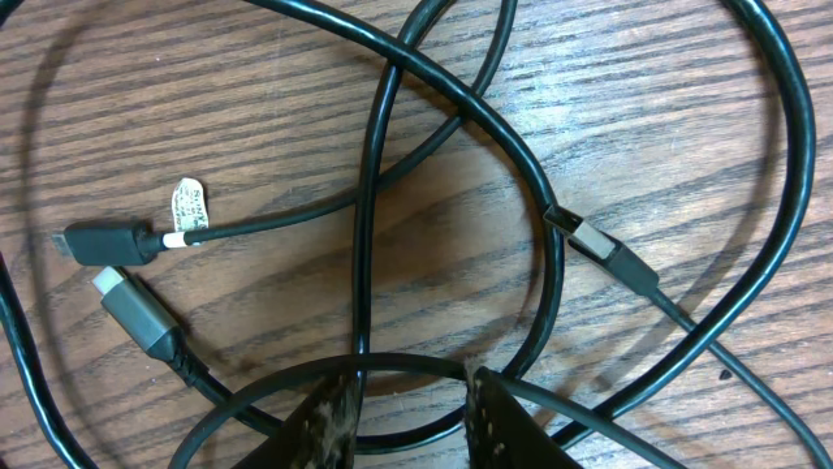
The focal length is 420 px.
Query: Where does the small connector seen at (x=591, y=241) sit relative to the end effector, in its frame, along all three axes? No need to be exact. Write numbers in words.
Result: four centimetres to the right, then three centimetres up, then one centimetre forward
